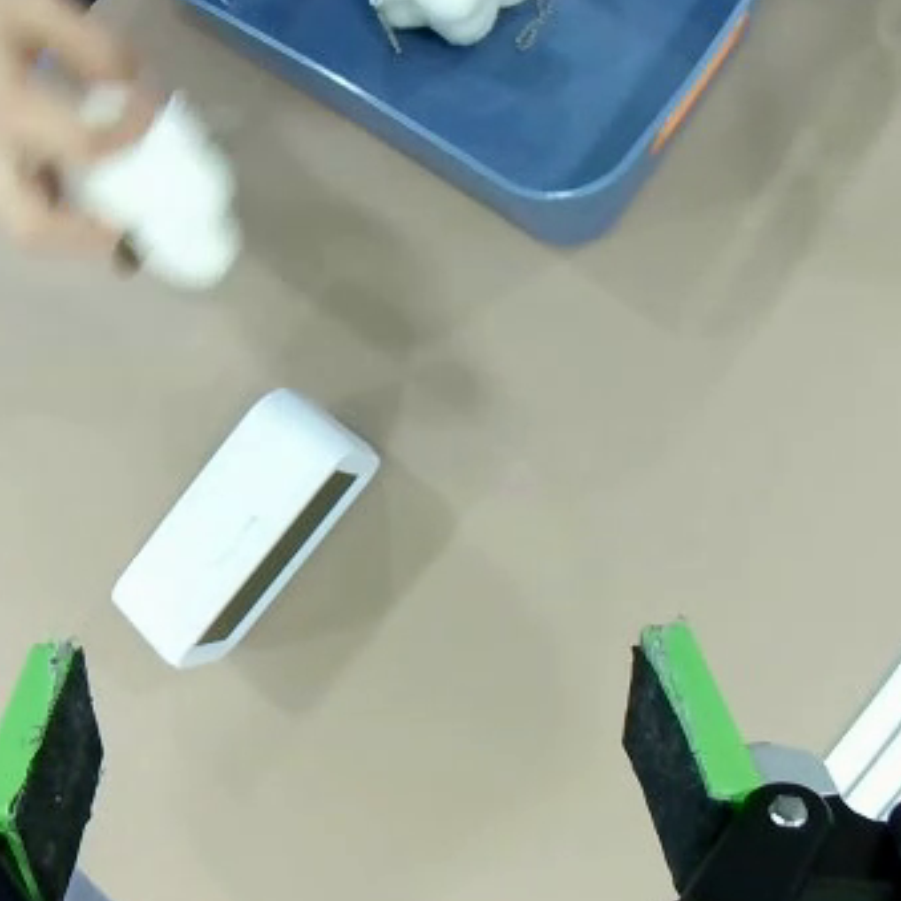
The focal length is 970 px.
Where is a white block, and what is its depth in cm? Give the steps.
Pixel: (240, 562)
Opposite edges: (149, 645), (332, 417)
Size in the image = √((332 − 149)² + (645 − 417)²) = 292 px
Actual size ≈ 13.6 cm
Depth = focal length × actual size ÷ size in the image = 970 × 13.6 ÷ 292 = 45.2 cm
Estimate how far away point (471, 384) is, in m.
0.476
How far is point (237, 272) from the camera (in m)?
0.517
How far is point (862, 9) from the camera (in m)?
0.445
